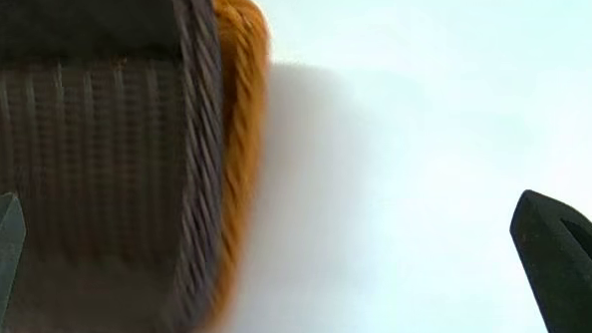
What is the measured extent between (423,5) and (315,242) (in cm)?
16.6

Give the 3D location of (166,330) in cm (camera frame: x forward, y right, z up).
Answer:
(33.0, -6.9, -8.7)

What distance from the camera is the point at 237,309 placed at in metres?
0.423

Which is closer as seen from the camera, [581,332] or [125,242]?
[581,332]

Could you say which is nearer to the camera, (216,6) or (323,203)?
(216,6)

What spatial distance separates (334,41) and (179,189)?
144mm

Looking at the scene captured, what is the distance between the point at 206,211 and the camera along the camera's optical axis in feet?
1.075

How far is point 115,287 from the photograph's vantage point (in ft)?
1.259

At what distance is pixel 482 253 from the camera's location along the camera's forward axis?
391 mm

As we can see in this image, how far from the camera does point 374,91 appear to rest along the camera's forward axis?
434 mm

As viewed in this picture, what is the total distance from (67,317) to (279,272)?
0.464 feet

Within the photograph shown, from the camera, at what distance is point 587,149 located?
15.34 inches

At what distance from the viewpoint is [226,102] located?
0.377 metres

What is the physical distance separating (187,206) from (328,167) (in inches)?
5.09

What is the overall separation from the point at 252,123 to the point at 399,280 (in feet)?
0.431

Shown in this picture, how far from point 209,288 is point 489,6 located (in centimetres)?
24.5

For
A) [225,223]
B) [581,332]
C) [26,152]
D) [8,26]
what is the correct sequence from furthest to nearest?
1. [26,152]
2. [8,26]
3. [225,223]
4. [581,332]

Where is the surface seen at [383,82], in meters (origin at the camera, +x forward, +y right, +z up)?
(0.434, 0.054, 0.053)

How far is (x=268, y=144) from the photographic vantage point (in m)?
0.446

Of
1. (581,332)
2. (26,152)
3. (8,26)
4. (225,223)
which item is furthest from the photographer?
(26,152)

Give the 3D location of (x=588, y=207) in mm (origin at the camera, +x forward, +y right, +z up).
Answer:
(382, 160, -25)

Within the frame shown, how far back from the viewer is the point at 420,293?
394mm
